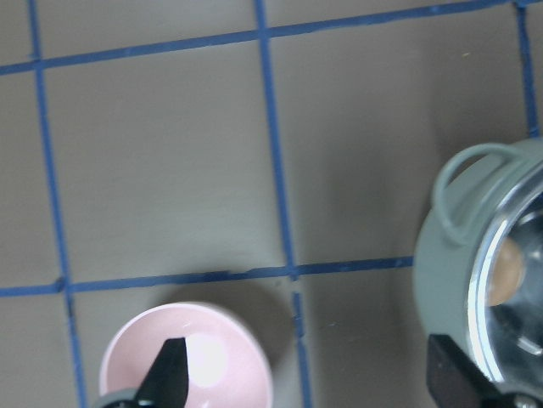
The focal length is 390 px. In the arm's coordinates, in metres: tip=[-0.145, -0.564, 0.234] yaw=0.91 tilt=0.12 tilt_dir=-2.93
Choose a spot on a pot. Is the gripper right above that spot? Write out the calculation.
Pot: pixel (478, 275)
Going straight down, the gripper lands at: (308, 255)
Error right in the picture ≈ 0.119 m
Error up in the picture ≈ 0.004 m
Picture right, in the arm's axes = (cos(yaw), sin(yaw)) = (cos(0.91), sin(0.91)) = (0.614, 0.790)
Picture up, in the arm's axes = (-sin(yaw), cos(yaw)) = (-0.790, 0.614)
Move = error right × picture right + error up × picture up = 0.119 × (0.614, 0.790) + 0.004 × (-0.790, 0.614) = (0.070, 0.096) m
Goal = tip + move = (-0.145, -0.564) + (0.070, 0.096) = (-0.075, -0.468) m
Distance to move = √(0.070² + 0.096²) = 0.119 m
Lined up (within 0.02 m)? 0.119 ≥ 0.02, so no
